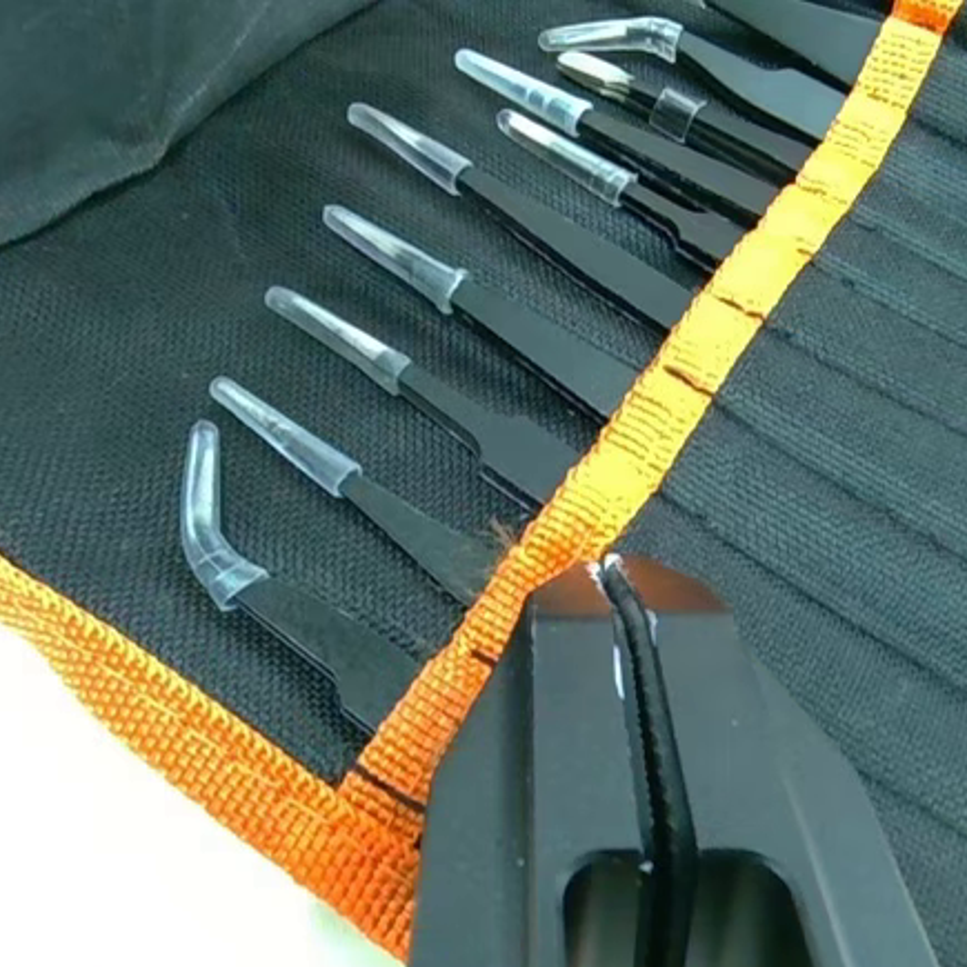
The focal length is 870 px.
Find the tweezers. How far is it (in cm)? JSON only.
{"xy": [701, 234], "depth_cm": 12.9}
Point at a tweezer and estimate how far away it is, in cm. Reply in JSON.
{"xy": [596, 265], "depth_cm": 12.7}
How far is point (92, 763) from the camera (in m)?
0.10
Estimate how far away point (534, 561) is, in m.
0.11
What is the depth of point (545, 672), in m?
0.07
